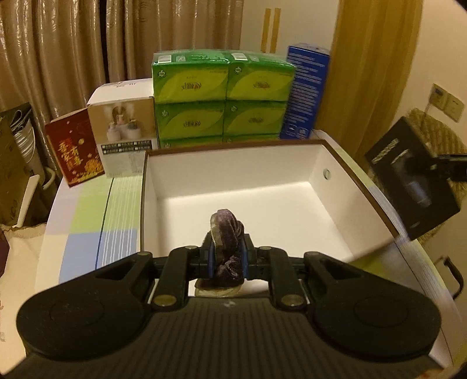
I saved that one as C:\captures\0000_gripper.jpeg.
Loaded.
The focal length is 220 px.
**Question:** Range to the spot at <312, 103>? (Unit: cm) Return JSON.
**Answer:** {"result_cm": 41.2}

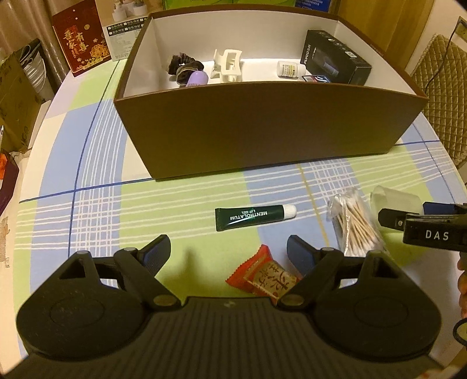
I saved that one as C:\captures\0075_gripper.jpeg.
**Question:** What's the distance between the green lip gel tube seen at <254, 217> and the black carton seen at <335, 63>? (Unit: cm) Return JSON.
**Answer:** {"result_cm": 27.2}

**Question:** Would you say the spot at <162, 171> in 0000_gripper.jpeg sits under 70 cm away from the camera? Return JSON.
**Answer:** {"result": true}

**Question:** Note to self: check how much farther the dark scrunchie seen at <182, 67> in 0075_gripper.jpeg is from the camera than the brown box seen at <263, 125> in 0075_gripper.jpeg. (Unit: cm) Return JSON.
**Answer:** {"result_cm": 9.9}

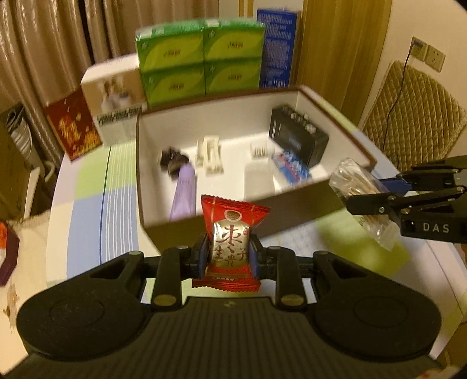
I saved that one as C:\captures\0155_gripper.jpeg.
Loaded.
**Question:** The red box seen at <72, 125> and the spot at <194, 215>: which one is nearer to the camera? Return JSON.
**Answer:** {"result": "spot at <194, 215>"}

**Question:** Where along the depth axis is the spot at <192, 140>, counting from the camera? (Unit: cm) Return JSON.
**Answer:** {"result_cm": 42.8}

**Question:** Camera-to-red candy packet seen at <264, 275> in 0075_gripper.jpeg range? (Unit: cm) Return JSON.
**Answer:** {"result_cm": 16.6}

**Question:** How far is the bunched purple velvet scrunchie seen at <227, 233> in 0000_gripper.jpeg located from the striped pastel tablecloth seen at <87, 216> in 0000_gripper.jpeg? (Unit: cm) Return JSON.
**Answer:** {"result_cm": 35.7}

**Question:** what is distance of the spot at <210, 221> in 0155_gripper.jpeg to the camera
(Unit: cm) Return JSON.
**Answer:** {"result_cm": 14.1}

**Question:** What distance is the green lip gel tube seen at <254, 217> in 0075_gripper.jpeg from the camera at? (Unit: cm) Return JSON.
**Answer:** {"result_cm": 20.8}

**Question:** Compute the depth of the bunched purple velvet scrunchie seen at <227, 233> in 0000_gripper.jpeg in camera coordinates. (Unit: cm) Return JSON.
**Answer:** {"result_cm": 12.0}

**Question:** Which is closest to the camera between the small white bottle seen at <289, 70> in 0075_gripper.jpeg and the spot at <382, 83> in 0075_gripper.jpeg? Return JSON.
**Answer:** {"result": "spot at <382, 83> in 0075_gripper.jpeg"}

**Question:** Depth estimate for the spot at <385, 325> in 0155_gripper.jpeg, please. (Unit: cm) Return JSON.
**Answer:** {"result_cm": 3.9}

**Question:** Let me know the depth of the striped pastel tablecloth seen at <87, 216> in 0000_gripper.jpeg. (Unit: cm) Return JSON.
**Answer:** {"result_cm": 35.0}

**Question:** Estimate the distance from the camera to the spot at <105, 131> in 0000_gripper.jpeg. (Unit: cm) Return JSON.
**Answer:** {"result_cm": 34.8}

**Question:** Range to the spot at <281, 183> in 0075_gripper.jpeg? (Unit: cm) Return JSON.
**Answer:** {"result_cm": 23.8}

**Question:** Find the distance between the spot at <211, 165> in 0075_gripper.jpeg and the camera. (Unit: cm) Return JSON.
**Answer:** {"result_cm": 22.3}

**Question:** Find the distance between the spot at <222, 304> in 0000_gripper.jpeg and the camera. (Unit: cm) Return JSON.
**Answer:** {"result_cm": 5.9}

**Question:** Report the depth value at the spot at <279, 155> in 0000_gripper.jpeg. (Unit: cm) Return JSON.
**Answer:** {"result_cm": 39.1}

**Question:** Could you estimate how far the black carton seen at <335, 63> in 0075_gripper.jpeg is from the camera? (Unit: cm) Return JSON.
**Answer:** {"result_cm": 27.2}

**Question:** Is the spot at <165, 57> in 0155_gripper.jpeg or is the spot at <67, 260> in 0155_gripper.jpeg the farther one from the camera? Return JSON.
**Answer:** {"result": "spot at <165, 57> in 0155_gripper.jpeg"}

